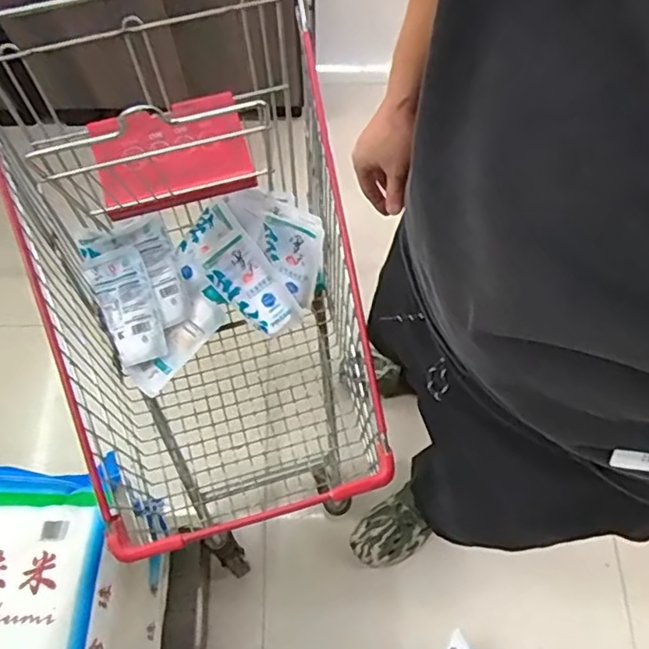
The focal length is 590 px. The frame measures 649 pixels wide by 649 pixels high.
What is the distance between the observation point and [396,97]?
57.4 cm

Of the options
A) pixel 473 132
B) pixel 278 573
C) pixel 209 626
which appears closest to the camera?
pixel 473 132

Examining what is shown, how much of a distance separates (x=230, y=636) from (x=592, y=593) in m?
0.786

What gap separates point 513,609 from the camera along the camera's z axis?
1287mm

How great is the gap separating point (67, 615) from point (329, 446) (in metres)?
0.446

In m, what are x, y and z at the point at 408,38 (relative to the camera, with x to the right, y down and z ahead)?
(0.075, -0.257, 0.532)

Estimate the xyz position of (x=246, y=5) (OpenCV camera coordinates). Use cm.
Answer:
(-10.8, -44.6, 82.8)

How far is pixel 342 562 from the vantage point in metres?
1.398

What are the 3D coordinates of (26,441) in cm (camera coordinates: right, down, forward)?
(-79.5, 31.4, 158.2)

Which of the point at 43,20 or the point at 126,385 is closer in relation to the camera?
the point at 43,20

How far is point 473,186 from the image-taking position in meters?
0.314

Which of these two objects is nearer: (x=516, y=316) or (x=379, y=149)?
(x=516, y=316)

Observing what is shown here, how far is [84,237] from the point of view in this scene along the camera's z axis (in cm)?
101.3

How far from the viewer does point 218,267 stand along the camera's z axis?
1.049 m

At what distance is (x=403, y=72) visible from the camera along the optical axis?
21.80 inches

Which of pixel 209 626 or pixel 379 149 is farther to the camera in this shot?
pixel 209 626

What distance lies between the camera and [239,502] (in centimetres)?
95.9

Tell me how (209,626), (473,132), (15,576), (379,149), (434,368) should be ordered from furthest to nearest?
1. (209,626)
2. (15,576)
3. (379,149)
4. (434,368)
5. (473,132)

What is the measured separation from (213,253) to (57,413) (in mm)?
869

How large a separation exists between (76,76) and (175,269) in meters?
0.336

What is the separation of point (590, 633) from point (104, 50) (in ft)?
4.704

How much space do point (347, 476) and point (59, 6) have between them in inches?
31.01

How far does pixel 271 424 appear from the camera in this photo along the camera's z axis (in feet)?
3.316
